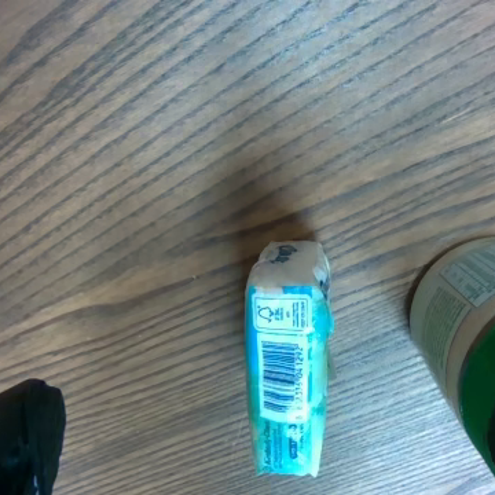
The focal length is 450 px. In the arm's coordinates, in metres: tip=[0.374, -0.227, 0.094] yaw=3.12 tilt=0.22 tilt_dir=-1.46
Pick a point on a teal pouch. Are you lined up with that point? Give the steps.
Teal pouch: pixel (290, 325)
Where the gripper would land: (273, 322)
Offset right in the picture: about 0.005 m
Offset up in the picture: about -0.001 m
Picture right, in the arm's axes = (cos(yaw), sin(yaw)) = (cos(3.12), sin(3.12)) = (-1.000, 0.022)
Picture up, in the arm's axes = (-sin(yaw), cos(yaw)) = (-0.022, -1.000)
Move = offset right * picture right + offset up * picture up = 0.005 * (-1.000, 0.022) + (-0.001) * (-0.022, -1.000) = (-0.005, 0.001) m
Target = tip + move = (0.374, -0.227) + (-0.005, 0.001) = (0.369, -0.226) m
Length of the move = sqrt((-0.005)^2 + 0.001^2) = 0.005 m
Lined up (within 0.02 m)? 0.005 < 0.02, so yes
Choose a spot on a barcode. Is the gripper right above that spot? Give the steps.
Barcode: pixel (281, 349)
Where the gripper would land: (273, 322)
Offset right in the picture: about 0.002 m
Offset up in the picture: about -0.010 m
Picture right, in the arm's axes = (cos(yaw), sin(yaw)) = (cos(3.12), sin(3.12)) = (-1.000, 0.022)
Picture up, in the arm's axes = (-sin(yaw), cos(yaw)) = (-0.022, -1.000)
Move = offset right * picture right + offset up * picture up = 0.002 * (-1.000, 0.022) + (-0.010) * (-0.022, -1.000) = (-0.002, 0.010) m
Target = tip + move = (0.374, -0.227) + (-0.002, 0.010) = (0.372, -0.217) m
Length of the move = sqrt((-0.002)^2 + 0.010^2) = 0.010 m
Lined up (within 0.02 m)? 0.010 < 0.02, so yes
